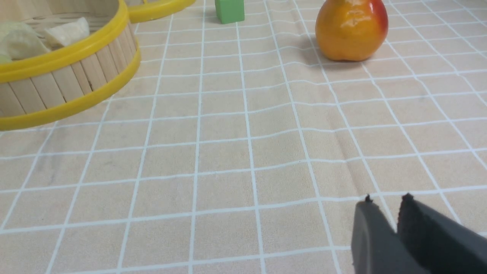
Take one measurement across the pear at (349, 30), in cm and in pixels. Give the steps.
True span ~ 7.9 cm
Edge pixels: (315, 30), (387, 30)
Apparent span = 387 - 315 = 72 px
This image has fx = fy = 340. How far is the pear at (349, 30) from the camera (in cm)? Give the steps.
Depth = focal length * true span / apparent span = 340 * 7.9 / 72 = 37.3 cm
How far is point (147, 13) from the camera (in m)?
0.505
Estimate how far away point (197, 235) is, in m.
0.247
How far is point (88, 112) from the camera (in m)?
0.361
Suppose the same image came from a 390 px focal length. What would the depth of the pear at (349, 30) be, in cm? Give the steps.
Depth = focal length * true span / apparent span = 390 * 7.9 / 72 = 42.8 cm
